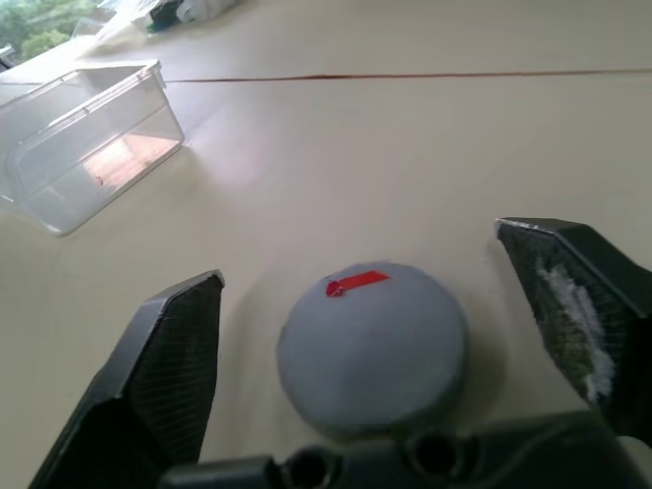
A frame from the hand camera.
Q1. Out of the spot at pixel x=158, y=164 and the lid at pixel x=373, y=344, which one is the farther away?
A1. My answer is the spot at pixel x=158, y=164.

